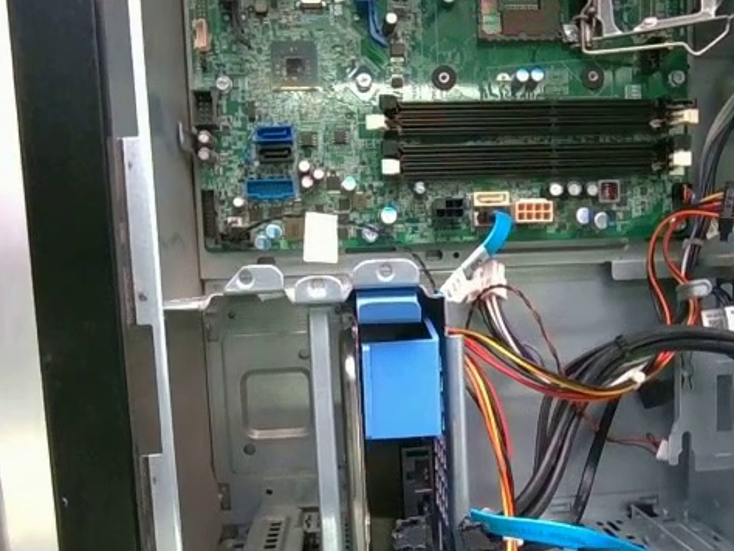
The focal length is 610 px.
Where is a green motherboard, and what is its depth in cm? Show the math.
Pixel: (387, 90)
Opposite edges: (192, 101), (686, 92)
Apparent size = √((686 − 192)² + (101 − 92)²) = 494 px
Real size ≈ 24.5 cm
Distance = focal length × real size / apparent size = 610 × 24.5 / 494 = 30.3 cm
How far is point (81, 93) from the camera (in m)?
0.14
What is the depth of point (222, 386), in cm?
31.6
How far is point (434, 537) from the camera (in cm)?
17.1
